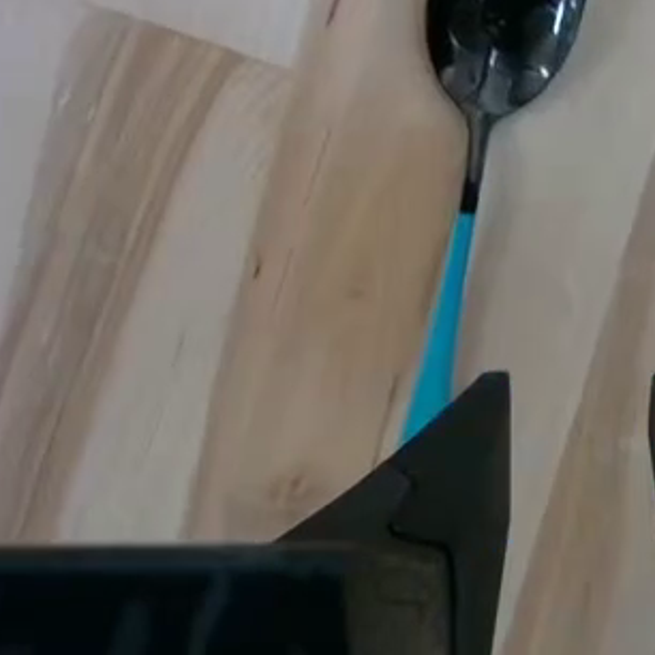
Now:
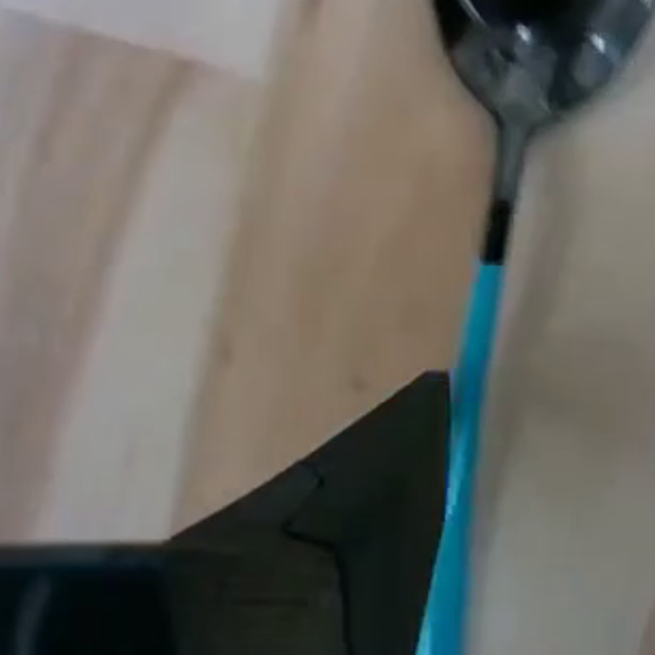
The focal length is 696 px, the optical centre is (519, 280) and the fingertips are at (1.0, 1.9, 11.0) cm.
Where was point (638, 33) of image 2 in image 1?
[562, 62]
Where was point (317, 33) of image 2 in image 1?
[333, 40]
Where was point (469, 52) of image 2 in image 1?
[458, 71]
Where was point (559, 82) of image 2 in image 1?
[514, 93]
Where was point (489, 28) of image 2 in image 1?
[469, 55]
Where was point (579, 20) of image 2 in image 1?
[527, 53]
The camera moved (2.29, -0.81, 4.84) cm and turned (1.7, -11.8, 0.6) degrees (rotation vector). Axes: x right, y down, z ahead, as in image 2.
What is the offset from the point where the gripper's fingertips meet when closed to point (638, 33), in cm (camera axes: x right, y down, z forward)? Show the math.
In image 1: (562, 62)
Lens distortion: small
Without the rotation = (562, 62) rotated by (-1.7, 11.8, -0.6) degrees = (707, 76)
Disparity in x = 707 - 638 = 69 px
Pixels from centre = 707 - 519 = 188 px
Depth = (focal length · move right - pixels from centre · move ahead) / disparity = (696 · 2.29 - 188 · 4.84) / 69 = (1593.84 - 909.92) / 69 = 683.92 / 69 = 9.9 cm
Right of the camera = (x - centre x) · depth / focal length = (638 - 519) · 9.9 / 696 = 1.7 cm
Down from the camera = (y - centre y) · depth / focal length = (33 - 280) · 9.9 / 696 = -3.5 cm
Offset = (right, down, depth) - fingertips = (1.7, -3.5, 9.9) - (1.0, 1.9, 11.0) = (0.7, -5.4, -1.1) cm
Would the fingertips close on that exact spot? no
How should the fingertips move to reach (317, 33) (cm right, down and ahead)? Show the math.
In image 1: (333, 40)
Lens distortion: small
Without the rotation = (333, 40) rotated by (-1.7, 11.8, -0.6) degrees = (479, 71)
Disparity in x = 479 - 317 = 162 px
Pixels from centre = 479 - 519 = -40 px
Depth = (focal length · move right - pixels from centre · move ahead) / disparity = (696 · 2.29 - (-40) · 4.84) / 162 = (1593.84 - (-193.6)) / 162 = 1787.44 / 162 = 11.0 cm
Right of the camera = (x - centre x) · depth / focal length = (317 - 519) · 11.0 / 696 = -3.2 cm
Down from the camera = (y - centre y) · depth / focal length = (33 - 280) · 11.0 / 696 = -3.9 cm
Offset = (right, down, depth) - fingertips = (-3.2, -3.9, 11.0) - (1.0, 1.9, 11.0) = (-4.2, -5.8, 0.0) cm
Would the fingertips close on that exact spot? no
